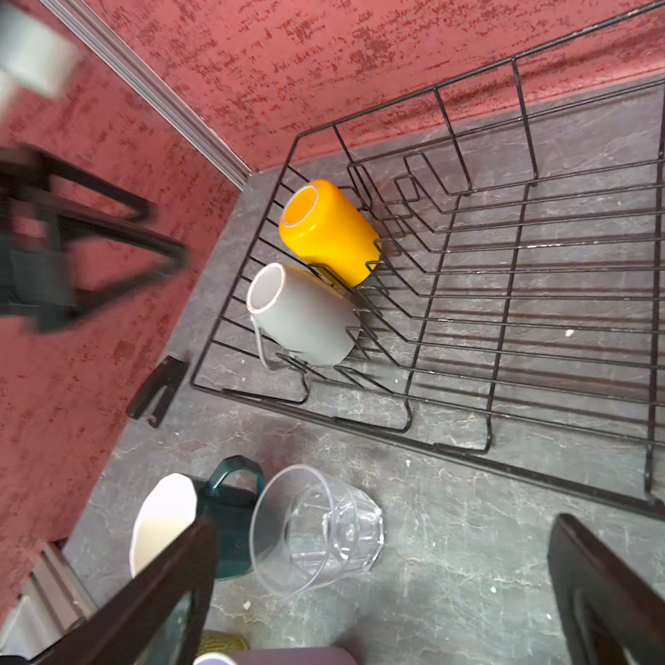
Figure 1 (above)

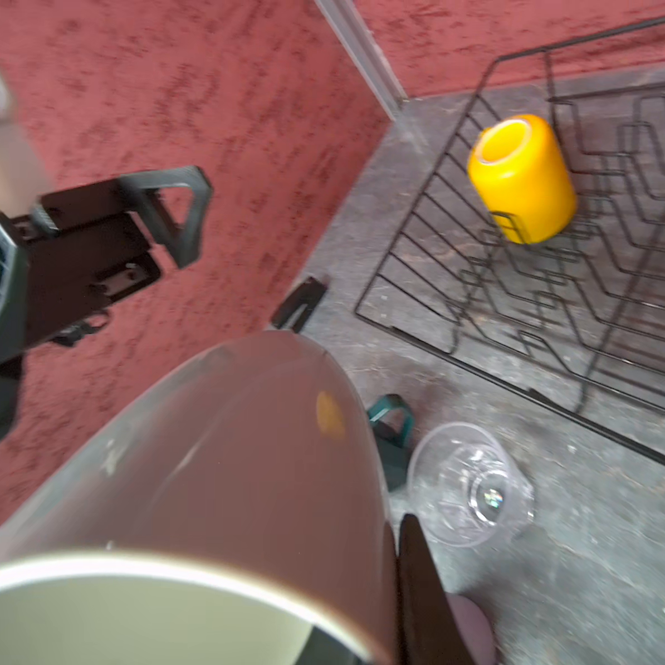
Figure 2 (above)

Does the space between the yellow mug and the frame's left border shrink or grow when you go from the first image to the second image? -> Grow
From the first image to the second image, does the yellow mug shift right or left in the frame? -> Right
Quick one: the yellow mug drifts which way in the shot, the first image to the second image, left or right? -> Right
